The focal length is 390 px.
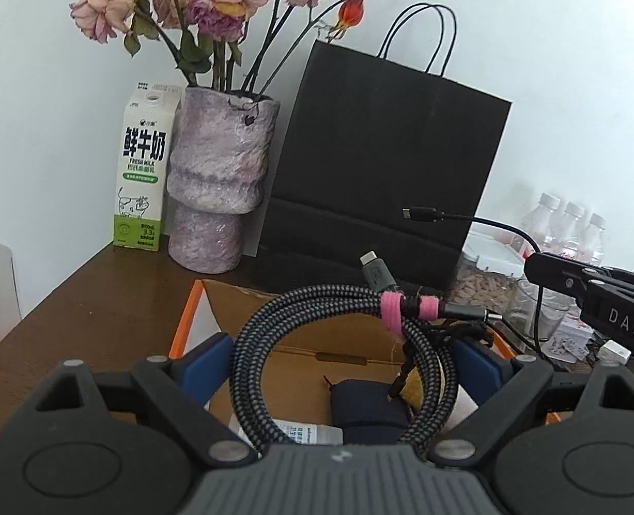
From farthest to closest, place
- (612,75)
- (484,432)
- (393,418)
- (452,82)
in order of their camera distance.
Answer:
(612,75) → (452,82) → (393,418) → (484,432)

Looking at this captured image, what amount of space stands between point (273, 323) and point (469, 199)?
1.234 feet

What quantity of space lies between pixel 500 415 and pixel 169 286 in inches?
17.96

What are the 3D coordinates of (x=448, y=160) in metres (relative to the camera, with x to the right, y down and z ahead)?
(0.158, -0.116, 0.437)

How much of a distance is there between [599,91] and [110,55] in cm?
82.0

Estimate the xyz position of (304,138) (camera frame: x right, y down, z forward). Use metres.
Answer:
(-0.016, -0.141, 0.442)

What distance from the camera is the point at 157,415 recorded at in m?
0.075

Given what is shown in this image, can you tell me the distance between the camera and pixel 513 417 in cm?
6.7

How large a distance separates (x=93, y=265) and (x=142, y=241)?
8.7 centimetres

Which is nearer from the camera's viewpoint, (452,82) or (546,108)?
(452,82)

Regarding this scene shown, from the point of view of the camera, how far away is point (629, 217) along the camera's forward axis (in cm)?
55.6

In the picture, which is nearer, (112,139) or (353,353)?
(353,353)

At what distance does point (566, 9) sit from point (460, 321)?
0.611 meters

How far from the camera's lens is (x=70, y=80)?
520 millimetres

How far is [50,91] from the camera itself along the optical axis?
0.527 m

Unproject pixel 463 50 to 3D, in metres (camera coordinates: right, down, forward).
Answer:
(0.212, -0.303, 0.478)

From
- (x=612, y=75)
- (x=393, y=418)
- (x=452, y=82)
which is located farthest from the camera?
(x=612, y=75)

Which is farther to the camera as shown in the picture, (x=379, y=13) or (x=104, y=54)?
(x=104, y=54)

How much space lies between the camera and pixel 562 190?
549 mm

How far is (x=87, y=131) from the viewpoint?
21.83 inches

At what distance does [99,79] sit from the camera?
52.0 centimetres

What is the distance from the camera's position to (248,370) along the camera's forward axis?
0.132 metres

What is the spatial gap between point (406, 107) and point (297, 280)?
259 millimetres
